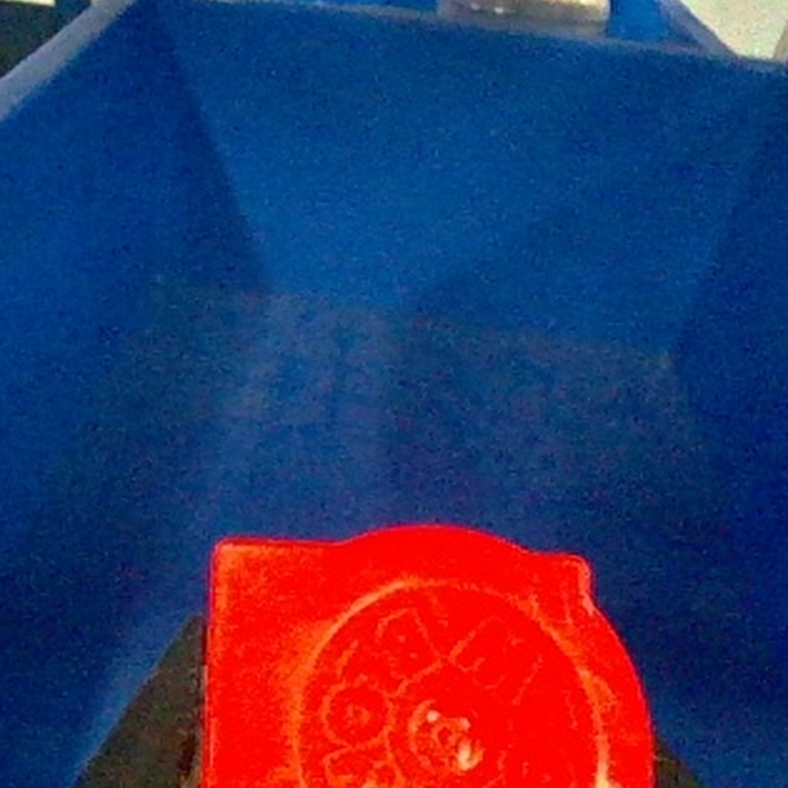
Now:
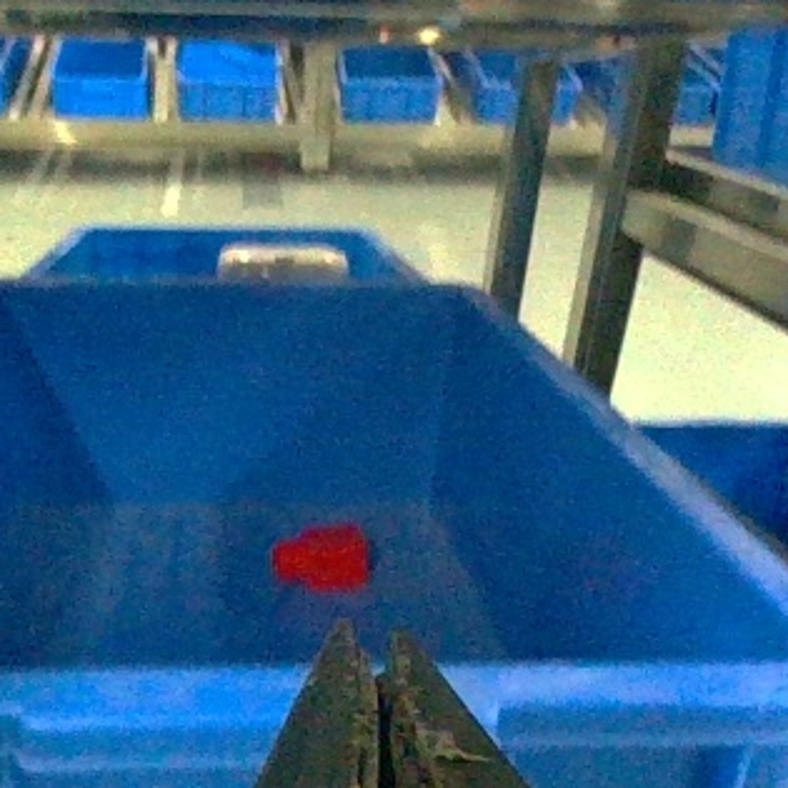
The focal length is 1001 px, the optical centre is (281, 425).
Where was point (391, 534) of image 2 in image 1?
[614, 389]
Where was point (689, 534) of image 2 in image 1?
out of view
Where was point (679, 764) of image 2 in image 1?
out of view
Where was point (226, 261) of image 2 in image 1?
out of view
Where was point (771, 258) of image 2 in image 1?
out of view
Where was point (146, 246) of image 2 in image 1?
out of view
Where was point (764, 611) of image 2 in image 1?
out of view
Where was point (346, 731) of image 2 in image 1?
on the gripper
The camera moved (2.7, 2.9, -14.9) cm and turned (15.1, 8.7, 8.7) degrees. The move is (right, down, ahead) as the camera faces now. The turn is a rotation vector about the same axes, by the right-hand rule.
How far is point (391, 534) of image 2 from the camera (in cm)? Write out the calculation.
Match in image 1: (614, 389)
Lens distortion: small
Corrected for the turn = (614, 389) rotated by (-15.1, -8.7, -8.7) degrees = (467, 614)
Disparity in y = 614 - 534 = 80 px
Pixels from centre = 614 - 425 = 189 px
Depth = (focal length * move down - pixels from centre * move ahead) / disparity = (1001 * 2.9 - 189 * (-14.9)) / 80 = (2902.9 - (-2816.1)) / 80 = 5719 / 80 = 71.5 cm
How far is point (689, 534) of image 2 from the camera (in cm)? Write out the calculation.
Match in image 1: out of view, so can't triangulate
Depth ≈ 36.7 cm
